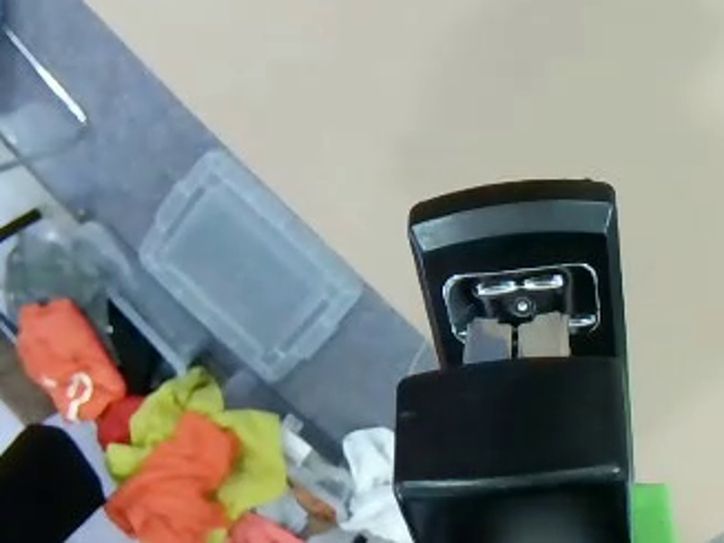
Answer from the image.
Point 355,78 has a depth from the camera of 41.2 cm.
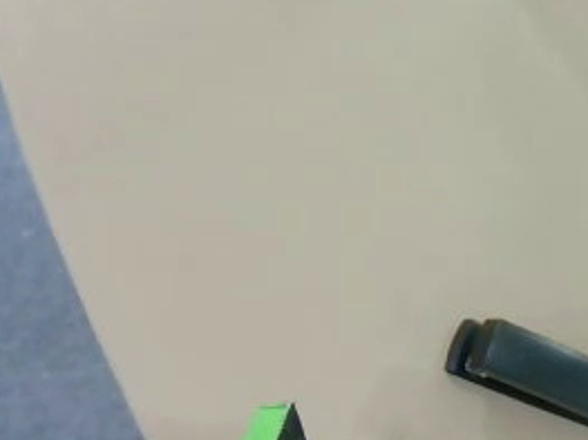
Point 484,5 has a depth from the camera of 50.1 cm.
